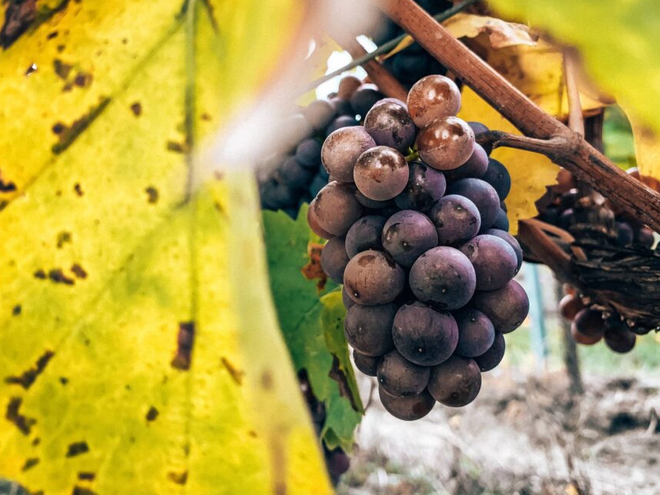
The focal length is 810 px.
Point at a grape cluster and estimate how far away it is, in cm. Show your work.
Pixel: (420, 248)
Edges: (413, 86), (441, 401)
Span in the image = sqrt((441 - 413)^2 + (401 - 86)^2) = 316 px
True span ≈ 7.4 cm
Distance from the camera = focal length * true span / span in the image = 810 * 7.4 / 316 = 19.0 cm
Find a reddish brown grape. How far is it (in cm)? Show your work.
Pixel: (425, 334)
Edges: (395, 318), (453, 351)
Span in the image = sqrt((453 - 395)^2 + (351 - 318)^2) = 67 px
True span ≈ 1.5 cm
Distance from the camera = focal length * true span / span in the image = 810 * 1.5 / 67 = 18.1 cm
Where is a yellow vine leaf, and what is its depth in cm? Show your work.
Pixel: (522, 61)
Edges: (459, 14), (595, 111)
Span in the image = sqrt((595 - 459)^2 + (111 - 14)^2) = 167 px
True span ≈ 4.9 cm
Distance from the camera = focal length * true span / span in the image = 810 * 4.9 / 167 = 23.8 cm
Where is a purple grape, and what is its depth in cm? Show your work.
Pixel: (443, 277)
Edges: (412, 266), (473, 290)
Span in the image = sqrt((473 - 412)^2 + (290 - 266)^2) = 66 px
True span ≈ 1.5 cm
Distance from the camera = focal length * true span / span in the image = 810 * 1.5 / 66 = 18.4 cm
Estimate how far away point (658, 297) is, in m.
0.225
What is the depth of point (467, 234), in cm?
19.0
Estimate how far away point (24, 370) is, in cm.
12.7
